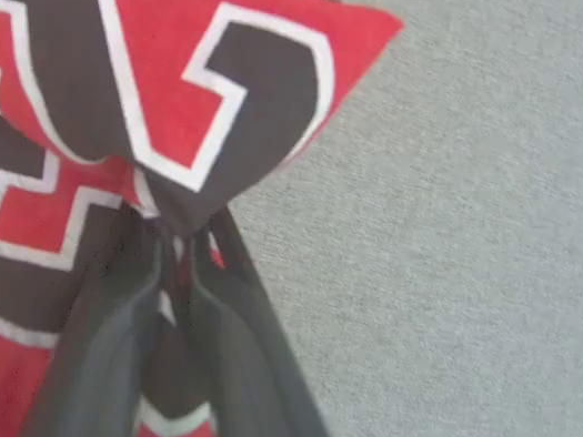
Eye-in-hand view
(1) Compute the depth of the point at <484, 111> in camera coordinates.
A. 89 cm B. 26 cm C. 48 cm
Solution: B
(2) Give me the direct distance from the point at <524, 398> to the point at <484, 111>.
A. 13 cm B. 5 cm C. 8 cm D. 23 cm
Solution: A
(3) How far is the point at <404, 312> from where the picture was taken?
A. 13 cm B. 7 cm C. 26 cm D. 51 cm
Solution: C
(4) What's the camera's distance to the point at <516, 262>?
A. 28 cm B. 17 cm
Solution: A
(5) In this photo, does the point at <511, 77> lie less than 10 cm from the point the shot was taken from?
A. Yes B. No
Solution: B
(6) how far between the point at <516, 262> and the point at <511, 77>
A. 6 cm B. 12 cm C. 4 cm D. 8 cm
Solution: D
